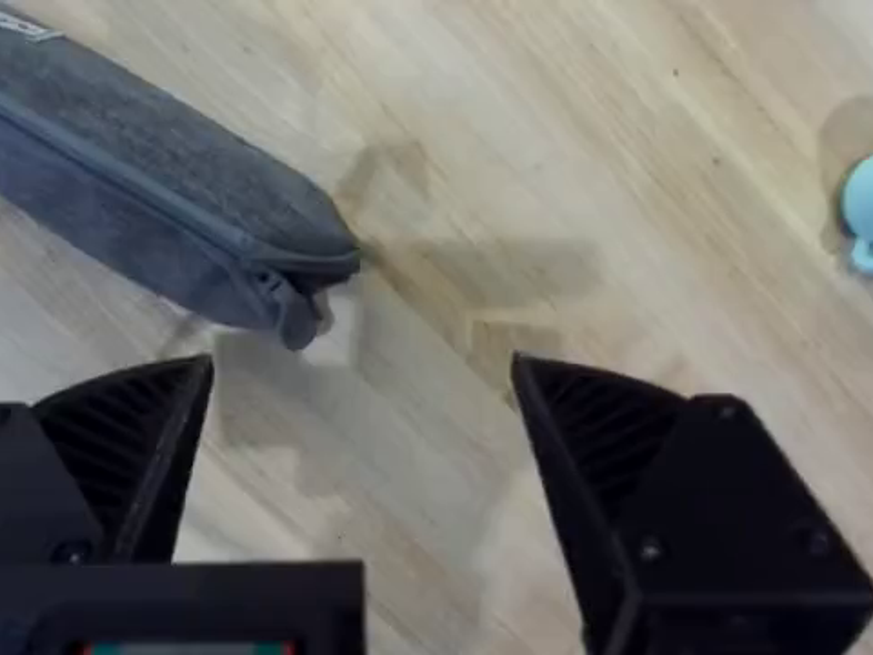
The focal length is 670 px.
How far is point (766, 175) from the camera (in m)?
0.373
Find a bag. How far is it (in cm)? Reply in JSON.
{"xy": [117, 164], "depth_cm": 25.9}
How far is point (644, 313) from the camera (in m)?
0.375
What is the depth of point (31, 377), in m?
0.354
